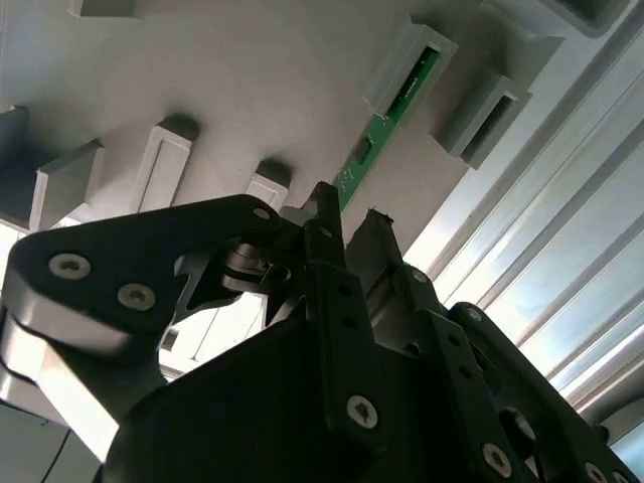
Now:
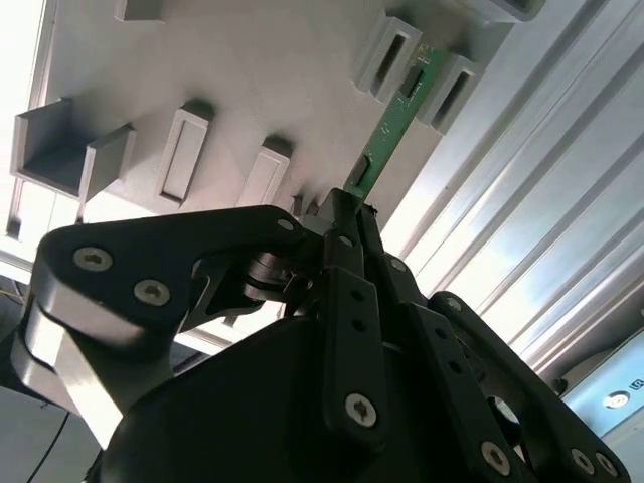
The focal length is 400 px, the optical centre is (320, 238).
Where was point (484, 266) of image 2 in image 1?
[514, 302]
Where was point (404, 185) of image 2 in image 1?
[422, 215]
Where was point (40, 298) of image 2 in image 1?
on the gripper
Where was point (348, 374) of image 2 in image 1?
on the gripper
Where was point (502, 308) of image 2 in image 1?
[535, 346]
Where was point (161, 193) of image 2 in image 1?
hidden
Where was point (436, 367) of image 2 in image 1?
on the gripper
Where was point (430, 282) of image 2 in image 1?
hidden
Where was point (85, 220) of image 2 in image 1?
hidden
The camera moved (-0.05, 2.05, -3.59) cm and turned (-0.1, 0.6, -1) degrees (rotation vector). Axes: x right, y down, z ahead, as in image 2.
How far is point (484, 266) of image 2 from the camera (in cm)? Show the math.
In image 1: (514, 302)
Lens distortion: small
With the camera's turn undone = (514, 302) rotated by (0.1, -0.6, 1) degrees = (508, 304)
Disparity in y = 304 - 266 = 38 px
Pixels from centre = 304 - 238 = 66 px
Depth = (focal length · move down - pixels from centre · move ahead) / disparity = (400 · 2.05 - 66 · (-3.59)) / 38 = (820 - (-236.94)) / 38 = 1056.94 / 38 = 27.8 cm
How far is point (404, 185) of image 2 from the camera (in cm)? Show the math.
In image 1: (422, 215)
Lens distortion: small
With the camera's turn undone = (422, 215) rotated by (0.1, -0.6, 1) degrees = (418, 216)
Disparity in y = 216 - 185 = 31 px
Pixels from centre = 216 - 238 = -22 px
Depth = (focal length · move down - pixels from centre · move ahead) / disparity = (400 · 2.05 - (-22) · (-3.59)) / 31 = (820 - 78.98) / 31 = 741.02 / 31 = 23.9 cm
